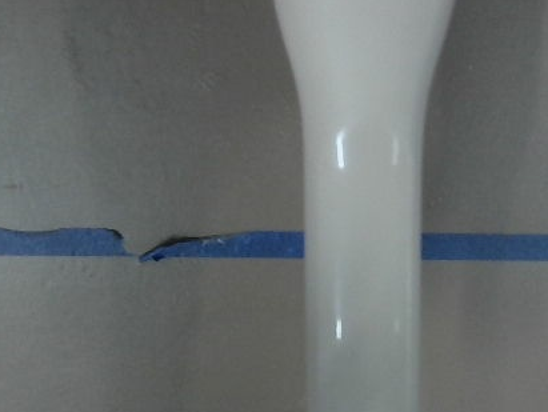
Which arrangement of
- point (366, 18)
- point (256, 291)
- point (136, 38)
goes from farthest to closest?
point (256, 291) > point (136, 38) > point (366, 18)

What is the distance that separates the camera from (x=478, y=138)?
189mm

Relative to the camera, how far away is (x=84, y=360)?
0.716ft

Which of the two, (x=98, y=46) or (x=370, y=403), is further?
(x=98, y=46)

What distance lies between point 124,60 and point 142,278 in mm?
70

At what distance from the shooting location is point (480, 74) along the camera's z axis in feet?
0.595

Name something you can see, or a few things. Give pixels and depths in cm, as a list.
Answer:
- brush [366,186]: 12.3 cm

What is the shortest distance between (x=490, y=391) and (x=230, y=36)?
0.515ft

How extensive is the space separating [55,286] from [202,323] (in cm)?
5.0

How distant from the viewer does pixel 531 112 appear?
0.610ft

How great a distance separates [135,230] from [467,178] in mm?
107

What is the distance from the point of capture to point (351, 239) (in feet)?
0.406

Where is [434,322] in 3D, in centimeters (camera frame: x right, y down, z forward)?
(5.6, 4.1, 21.4)

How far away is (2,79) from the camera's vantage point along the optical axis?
182mm

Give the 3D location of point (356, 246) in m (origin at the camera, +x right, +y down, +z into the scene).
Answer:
(0.017, 0.008, 0.124)

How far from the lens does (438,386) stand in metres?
0.224

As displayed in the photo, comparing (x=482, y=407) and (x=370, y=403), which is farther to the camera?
(x=482, y=407)

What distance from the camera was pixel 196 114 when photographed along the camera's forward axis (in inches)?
7.31
